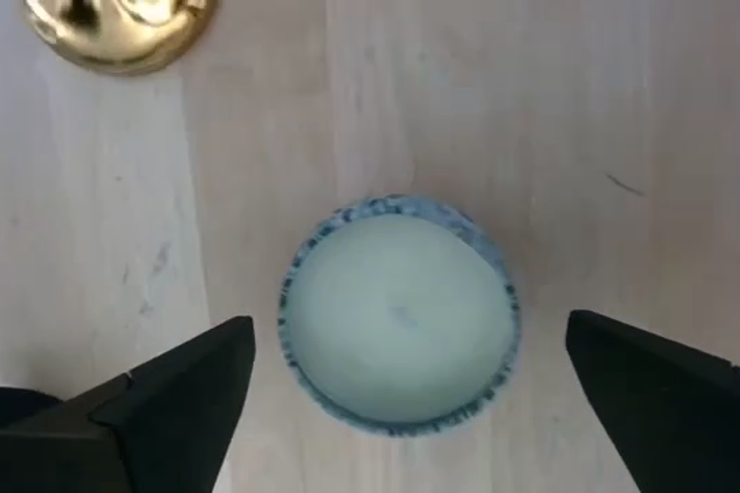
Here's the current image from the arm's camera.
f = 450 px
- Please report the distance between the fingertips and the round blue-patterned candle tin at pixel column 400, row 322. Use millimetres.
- 2 mm.
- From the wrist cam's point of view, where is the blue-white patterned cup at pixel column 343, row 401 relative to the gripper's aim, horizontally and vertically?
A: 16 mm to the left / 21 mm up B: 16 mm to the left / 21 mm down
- B
